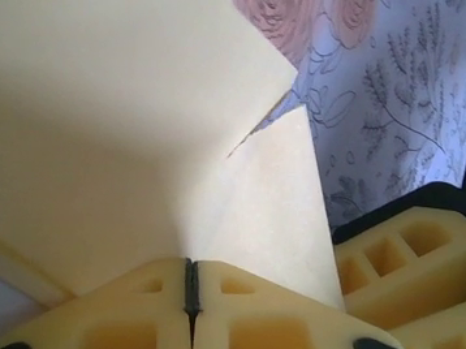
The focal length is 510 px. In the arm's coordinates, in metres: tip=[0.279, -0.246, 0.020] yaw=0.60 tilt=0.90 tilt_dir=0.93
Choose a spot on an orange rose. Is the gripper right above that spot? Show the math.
Orange rose: at (352, 8)
Where the gripper would land: (164, 273)
Error right in the image ~ 0.077 m
Error up in the image ~ 0.048 m
Image right, in the arm's axes = (cos(yaw), sin(yaw)) = (cos(0.60), sin(0.60)) = (0.825, 0.565)
Image up, in the arm's axes = (-sin(yaw), cos(yaw)) = (-0.565, 0.825)
Move = error right * image right + error up * image up = 0.077 * (0.825, 0.565) + 0.048 * (-0.565, 0.825) = (0.036, 0.083) m
Target = tip + move = (0.279, -0.246) + (0.036, 0.083) = (0.315, -0.163) m
Length of the move = sqrt(0.036**2 + 0.083**2) = 0.090 m
Lined up (within 0.02 m)? 0.090 >= 0.02, so no
